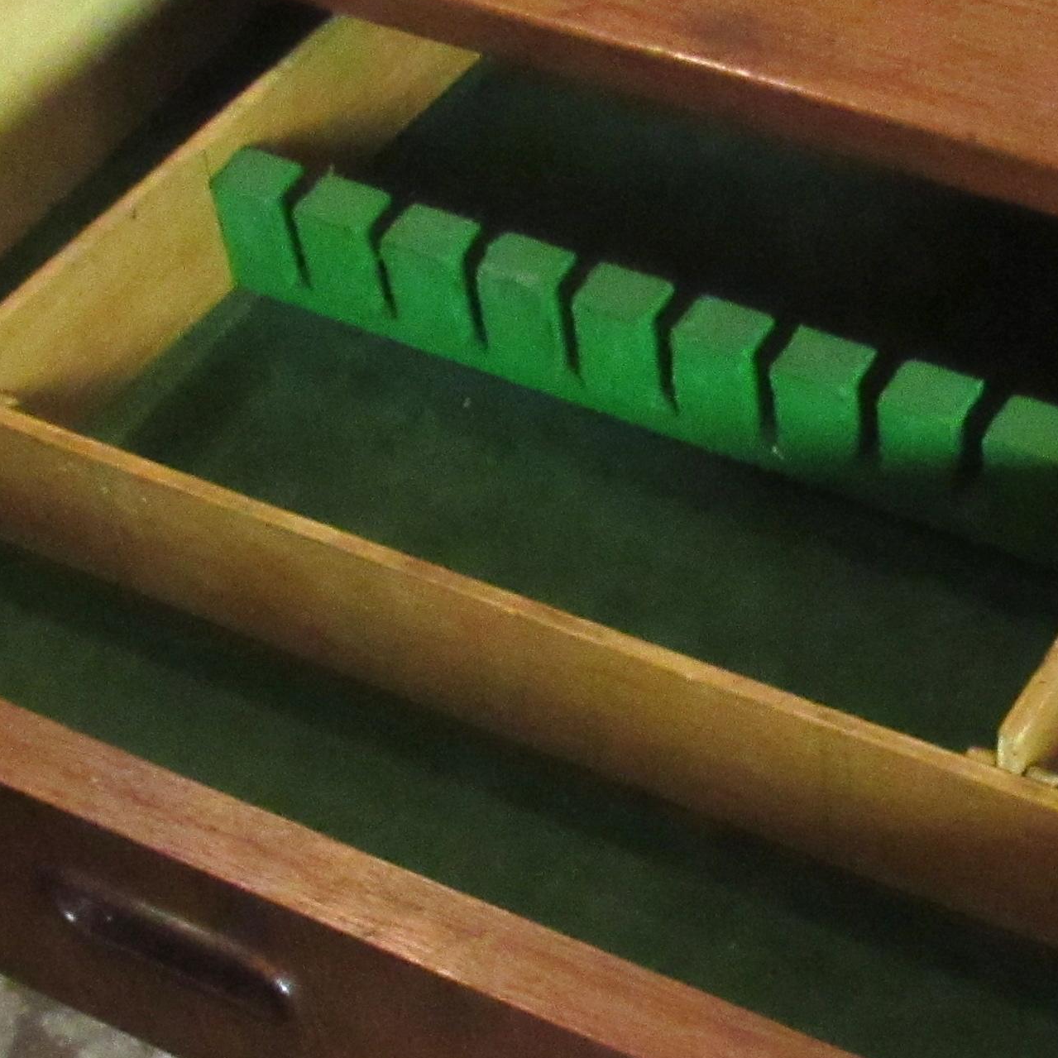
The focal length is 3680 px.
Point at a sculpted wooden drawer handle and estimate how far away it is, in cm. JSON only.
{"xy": [169, 947], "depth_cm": 79.4}
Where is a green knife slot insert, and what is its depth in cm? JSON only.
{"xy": [688, 367], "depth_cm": 92.1}
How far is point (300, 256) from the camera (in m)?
0.969
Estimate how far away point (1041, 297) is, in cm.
98.4
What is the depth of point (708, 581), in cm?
91.8
